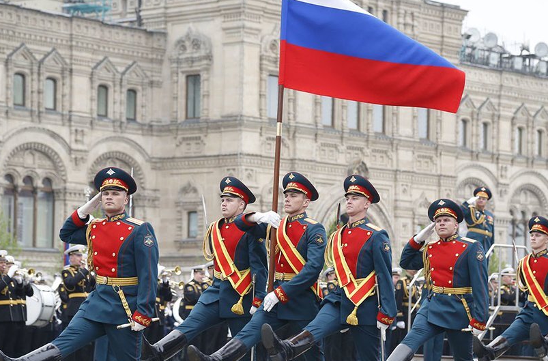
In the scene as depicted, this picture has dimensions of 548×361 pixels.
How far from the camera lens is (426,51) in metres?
13.8

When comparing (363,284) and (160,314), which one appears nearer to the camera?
(363,284)

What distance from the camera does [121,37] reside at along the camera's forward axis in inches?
1920

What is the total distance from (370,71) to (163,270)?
1246cm

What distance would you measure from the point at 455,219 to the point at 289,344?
2.33 m

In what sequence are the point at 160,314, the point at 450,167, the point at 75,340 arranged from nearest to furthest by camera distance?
the point at 75,340, the point at 160,314, the point at 450,167

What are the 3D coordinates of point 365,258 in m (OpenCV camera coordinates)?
(0.71, 0.61, 12.51)

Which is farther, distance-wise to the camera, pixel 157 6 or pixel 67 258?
pixel 157 6

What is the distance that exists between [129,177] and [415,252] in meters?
2.91

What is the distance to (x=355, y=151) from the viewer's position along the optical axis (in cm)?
5208

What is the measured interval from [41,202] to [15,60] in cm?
426

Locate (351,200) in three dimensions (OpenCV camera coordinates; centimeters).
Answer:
(60, 15, 1259)

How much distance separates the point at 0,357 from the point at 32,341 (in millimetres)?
12833

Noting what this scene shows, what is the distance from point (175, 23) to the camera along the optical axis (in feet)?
163

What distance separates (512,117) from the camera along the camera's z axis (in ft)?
197

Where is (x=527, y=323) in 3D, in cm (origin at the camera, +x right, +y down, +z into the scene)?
(232, 131, 1469)

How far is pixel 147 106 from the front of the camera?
49821mm

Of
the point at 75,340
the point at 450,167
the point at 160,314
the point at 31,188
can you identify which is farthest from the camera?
the point at 450,167

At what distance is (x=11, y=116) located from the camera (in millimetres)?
45500

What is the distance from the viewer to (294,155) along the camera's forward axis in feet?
164

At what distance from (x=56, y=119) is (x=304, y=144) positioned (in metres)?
8.12

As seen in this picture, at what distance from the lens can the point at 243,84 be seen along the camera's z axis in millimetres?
48089
